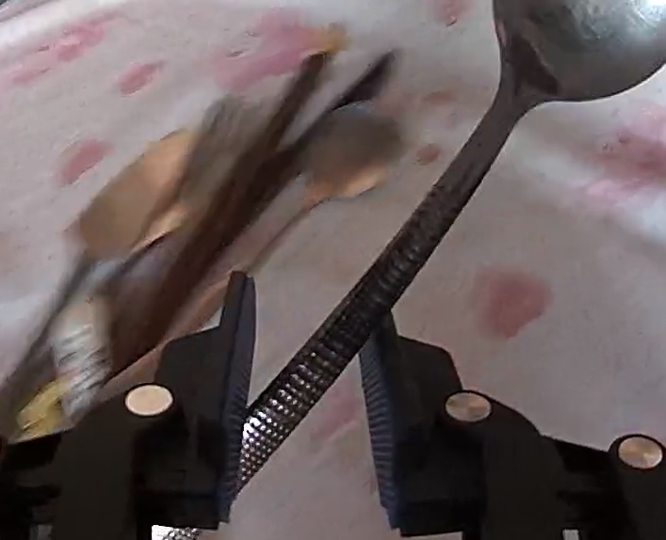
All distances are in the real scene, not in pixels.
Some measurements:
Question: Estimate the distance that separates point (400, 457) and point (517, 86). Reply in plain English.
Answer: The Euclidean distance from point (400, 457) to point (517, 86) measures 0.10 meters.

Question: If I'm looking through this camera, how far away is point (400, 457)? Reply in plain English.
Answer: Seen from the camera, point (400, 457) lies at a depth of 0.08 meters.

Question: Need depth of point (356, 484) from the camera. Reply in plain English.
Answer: In this image, the depth of point (356, 484) is roughly 0.19 meters.

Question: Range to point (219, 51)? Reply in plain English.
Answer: Point (219, 51) appears at a camera distance of 0.30 meters.

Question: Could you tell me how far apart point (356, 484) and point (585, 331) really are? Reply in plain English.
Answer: The 3D distance between point (356, 484) and point (585, 331) comes to 0.10 meters.

